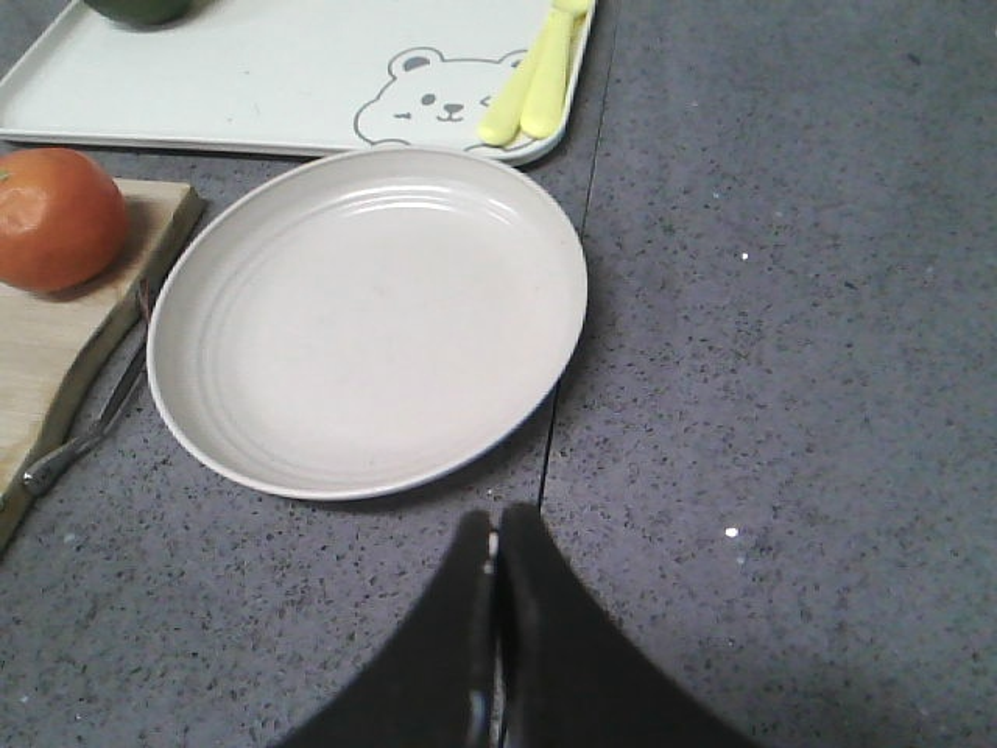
To bring the tool in line with the white tray at [251, 77], nudge it left.
Of the off-white plate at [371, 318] and the orange at [64, 214], the manipulator's fingertips sit nearer to the off-white plate.
Measured along the approach axis, the fingertips are short of the white tray at [251, 77] by 41.7 centimetres.
